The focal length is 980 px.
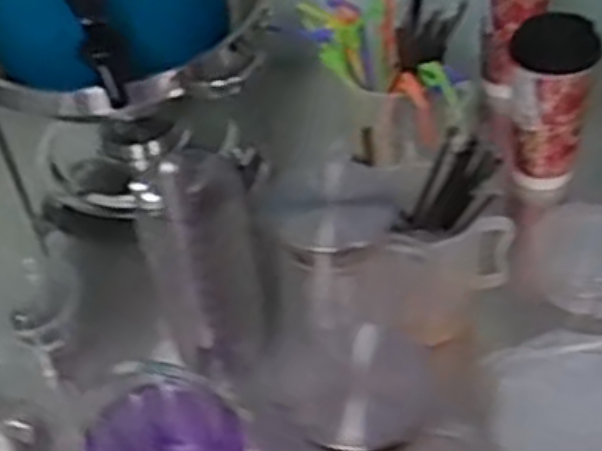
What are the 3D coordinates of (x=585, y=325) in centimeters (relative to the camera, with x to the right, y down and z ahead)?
(26.7, 9.4, 91.3)

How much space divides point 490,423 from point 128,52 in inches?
18.13

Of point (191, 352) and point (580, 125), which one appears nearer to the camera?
point (191, 352)

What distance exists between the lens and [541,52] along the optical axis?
3.380 feet

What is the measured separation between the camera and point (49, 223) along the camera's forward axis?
1.102m

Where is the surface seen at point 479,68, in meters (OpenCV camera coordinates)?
(0.230, -0.201, 1.269)

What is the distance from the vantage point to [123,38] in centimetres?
88.7

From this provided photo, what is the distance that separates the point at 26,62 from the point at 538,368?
23.07 inches

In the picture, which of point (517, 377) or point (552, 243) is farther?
point (552, 243)

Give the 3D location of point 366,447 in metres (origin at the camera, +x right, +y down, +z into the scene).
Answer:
(0.037, 0.124, 0.544)

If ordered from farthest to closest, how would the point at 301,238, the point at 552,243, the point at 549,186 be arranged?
the point at 549,186 > the point at 552,243 > the point at 301,238

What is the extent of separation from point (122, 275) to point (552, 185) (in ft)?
1.634

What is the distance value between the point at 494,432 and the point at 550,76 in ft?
1.210

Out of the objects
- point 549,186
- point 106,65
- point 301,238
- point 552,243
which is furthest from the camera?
point 549,186

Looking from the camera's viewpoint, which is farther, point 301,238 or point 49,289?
point 49,289

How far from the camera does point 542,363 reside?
2.848 feet

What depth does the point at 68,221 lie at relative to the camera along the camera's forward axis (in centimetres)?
111.2

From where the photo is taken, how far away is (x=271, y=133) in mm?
1231

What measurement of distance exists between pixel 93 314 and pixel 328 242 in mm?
525

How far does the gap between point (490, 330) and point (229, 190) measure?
0.291 metres

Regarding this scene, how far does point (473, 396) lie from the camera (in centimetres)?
83.7

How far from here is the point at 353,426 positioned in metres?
0.552

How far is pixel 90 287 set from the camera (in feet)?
3.714
